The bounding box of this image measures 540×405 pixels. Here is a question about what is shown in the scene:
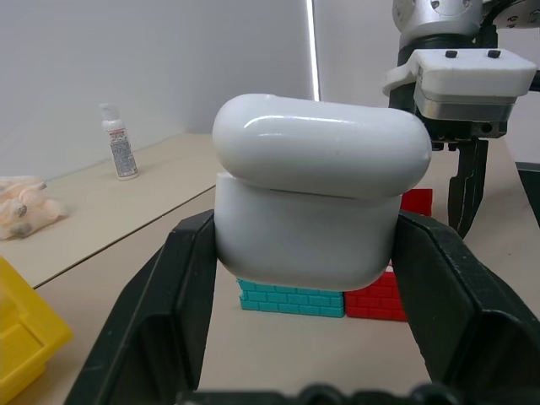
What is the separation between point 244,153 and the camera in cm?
7.2

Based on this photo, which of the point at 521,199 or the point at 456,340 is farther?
the point at 521,199

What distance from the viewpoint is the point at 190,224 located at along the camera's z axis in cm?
8.7

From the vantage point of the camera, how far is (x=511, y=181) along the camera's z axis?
1.217 ft

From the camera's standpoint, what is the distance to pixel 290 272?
90 mm

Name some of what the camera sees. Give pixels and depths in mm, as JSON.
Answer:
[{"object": "white case", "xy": [315, 198], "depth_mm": 84}]

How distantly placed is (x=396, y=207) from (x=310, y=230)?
2.4 centimetres

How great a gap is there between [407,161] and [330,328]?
0.16 meters

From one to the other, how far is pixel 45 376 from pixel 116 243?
6.77 inches

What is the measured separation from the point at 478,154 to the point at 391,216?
17.8cm

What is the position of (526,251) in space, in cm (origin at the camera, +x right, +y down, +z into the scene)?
(19.3, 3.5, 24.3)

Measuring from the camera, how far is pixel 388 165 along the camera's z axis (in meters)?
0.07

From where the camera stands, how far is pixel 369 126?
0.07m

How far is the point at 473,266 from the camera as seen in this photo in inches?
2.62

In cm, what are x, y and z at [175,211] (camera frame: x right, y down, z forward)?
(-11.6, 0.8, 41.5)

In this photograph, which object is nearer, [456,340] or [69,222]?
[456,340]

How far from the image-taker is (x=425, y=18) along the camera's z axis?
0.710ft

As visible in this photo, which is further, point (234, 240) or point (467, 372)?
point (234, 240)
